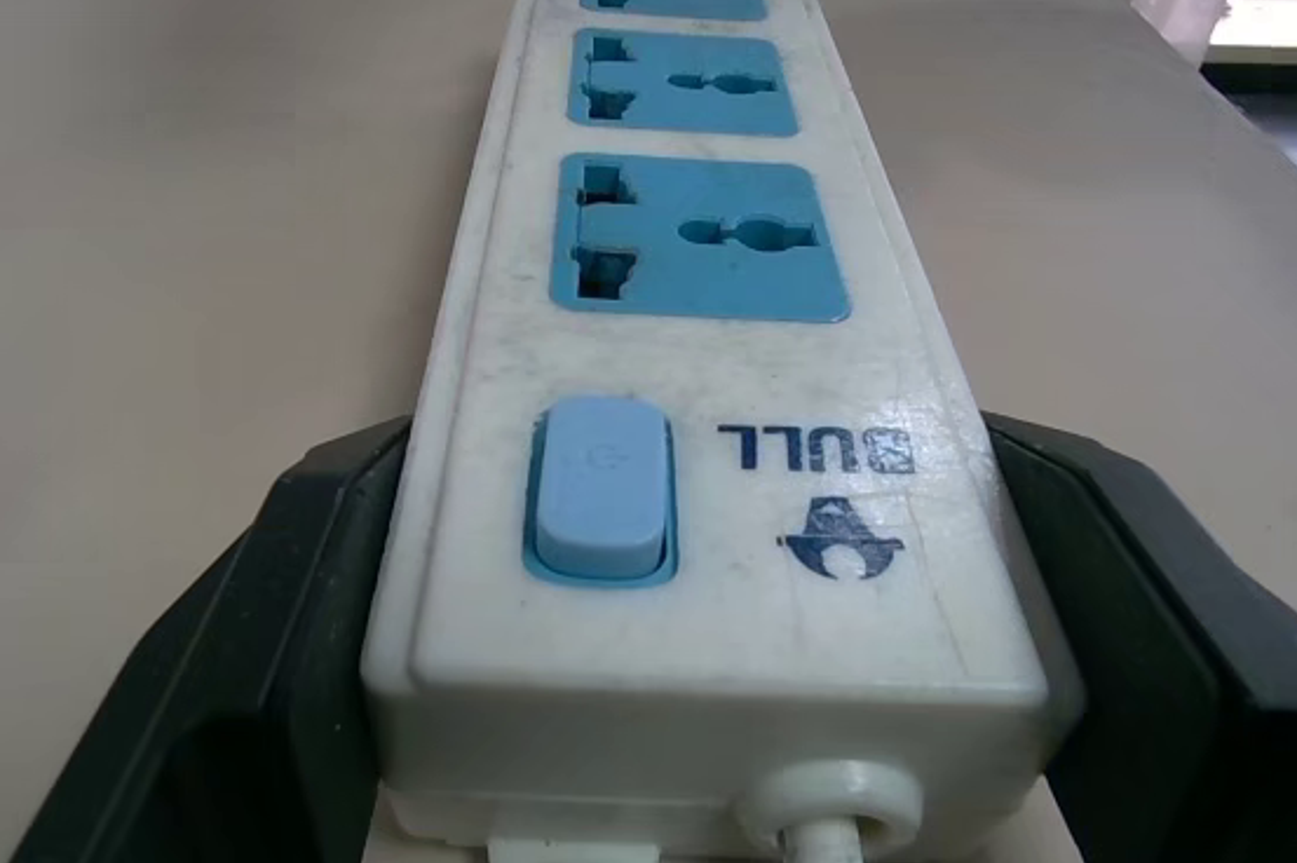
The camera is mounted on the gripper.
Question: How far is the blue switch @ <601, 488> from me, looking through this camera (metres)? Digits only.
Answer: 0.077

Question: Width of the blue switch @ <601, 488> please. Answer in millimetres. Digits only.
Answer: 11

